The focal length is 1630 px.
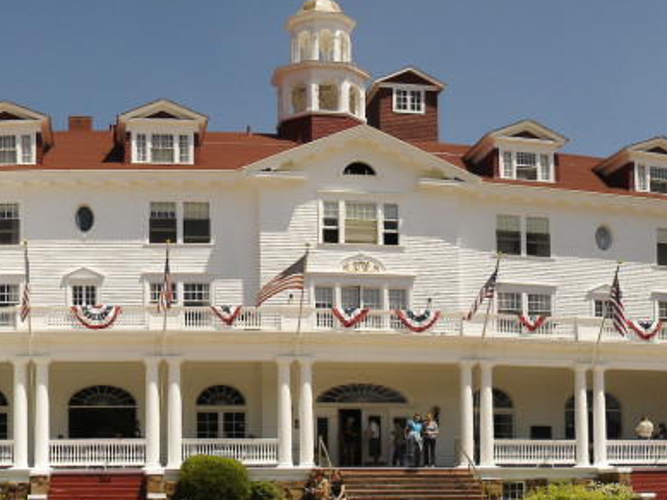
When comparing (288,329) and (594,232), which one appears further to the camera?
(594,232)

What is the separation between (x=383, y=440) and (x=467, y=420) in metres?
4.07

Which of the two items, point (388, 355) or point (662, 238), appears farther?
point (662, 238)

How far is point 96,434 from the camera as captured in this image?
4386 centimetres

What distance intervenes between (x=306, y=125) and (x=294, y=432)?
432 inches

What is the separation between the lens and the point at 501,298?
154 ft

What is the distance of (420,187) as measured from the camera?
149 feet

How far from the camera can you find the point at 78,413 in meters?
44.1

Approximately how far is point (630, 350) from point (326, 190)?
9.30 m

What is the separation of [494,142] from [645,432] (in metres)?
9.59

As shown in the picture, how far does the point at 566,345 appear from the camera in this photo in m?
43.2

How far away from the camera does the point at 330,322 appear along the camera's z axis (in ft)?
138

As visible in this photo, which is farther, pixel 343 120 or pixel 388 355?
pixel 343 120

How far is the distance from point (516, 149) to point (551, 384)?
22.7 ft

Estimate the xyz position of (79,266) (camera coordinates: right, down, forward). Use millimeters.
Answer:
(-6936, 445, 44362)

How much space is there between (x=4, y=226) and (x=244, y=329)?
8226 millimetres

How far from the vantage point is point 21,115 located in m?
45.0

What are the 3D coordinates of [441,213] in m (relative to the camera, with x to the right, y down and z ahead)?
(3.03, -1.03, 45.81)

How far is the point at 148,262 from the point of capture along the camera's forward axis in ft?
146

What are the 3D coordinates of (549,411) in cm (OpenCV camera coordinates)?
(624, 468, 4729)

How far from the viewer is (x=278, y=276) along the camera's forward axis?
136ft
